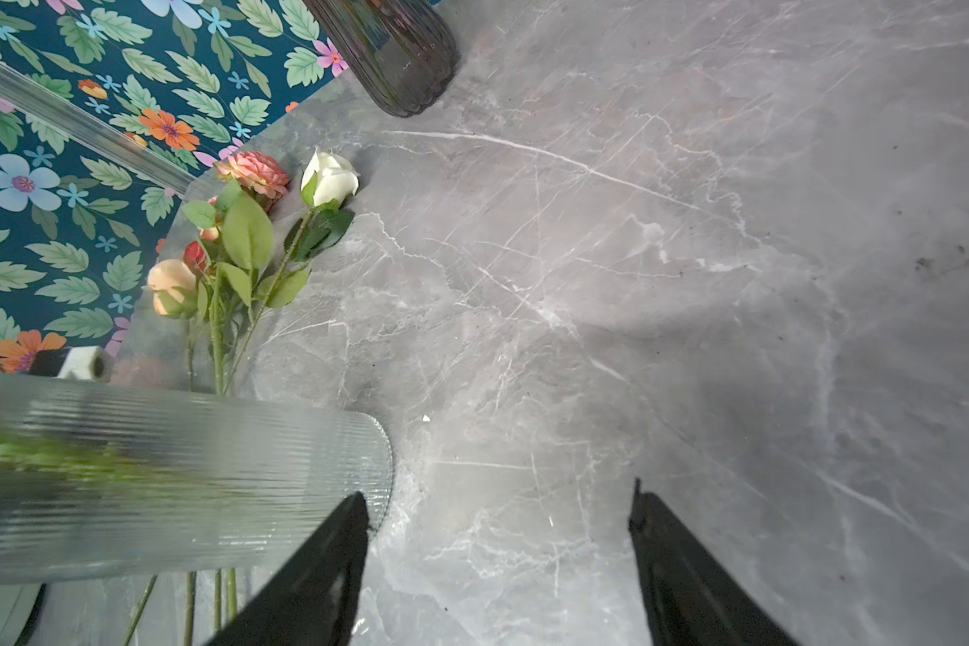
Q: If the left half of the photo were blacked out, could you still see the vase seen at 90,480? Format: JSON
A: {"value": "no"}
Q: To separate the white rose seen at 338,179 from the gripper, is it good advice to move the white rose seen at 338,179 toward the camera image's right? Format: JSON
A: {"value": "no"}
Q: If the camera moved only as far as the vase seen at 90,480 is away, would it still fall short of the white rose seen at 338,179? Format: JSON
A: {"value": "yes"}
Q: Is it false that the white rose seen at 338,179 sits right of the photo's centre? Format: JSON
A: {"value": "yes"}
